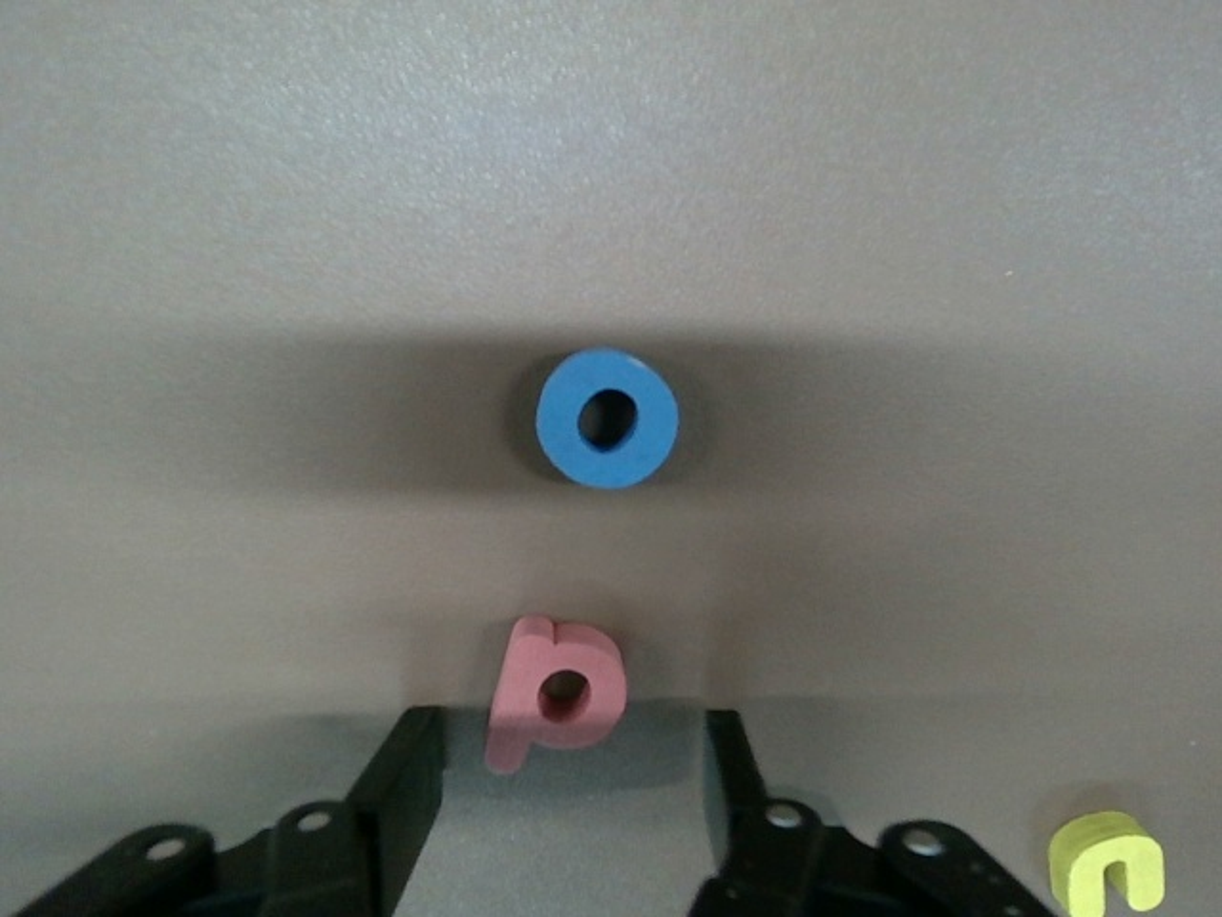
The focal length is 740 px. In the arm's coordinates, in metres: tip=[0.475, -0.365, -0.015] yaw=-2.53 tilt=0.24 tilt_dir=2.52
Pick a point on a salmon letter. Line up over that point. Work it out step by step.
Salmon letter: pixel (556, 690)
Where the gripper would land: (570, 746)
Offset right in the picture ~ -0.002 m
Offset up in the picture ~ 0.018 m
Picture right, in the arm's axes = (cos(yaw), sin(yaw)) = (cos(-2.53), sin(-2.53)) = (-0.819, -0.574)
Picture up, in the arm's axes = (-sin(yaw), cos(yaw)) = (0.574, -0.819)
Move = offset right * picture right + offset up * picture up = -0.002 * (-0.819, -0.574) + 0.018 * (0.574, -0.819) = (0.012, -0.014) m
Goal = tip + move = (0.475, -0.365) + (0.012, -0.014) = (0.487, -0.379) m
Length of the move = sqrt(0.012**2 + (-0.014)**2) = 0.018 m
Lined up to begin with (within 0.02 m)? 0.018 < 0.02, so yes
